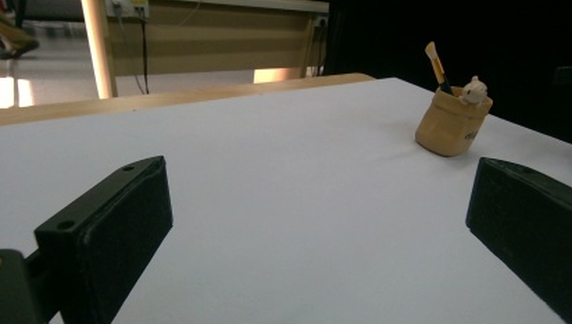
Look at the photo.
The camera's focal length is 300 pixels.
depth order the spot at (553, 284) vs the spot at (185, 138) - farther: The spot at (185, 138)
closest to lens, the spot at (324, 187) or the spot at (27, 10): The spot at (324, 187)
viewer distance to the spot at (571, 164): 440 millimeters
the spot at (71, 60) compared to the spot at (89, 152), nearer: The spot at (89, 152)
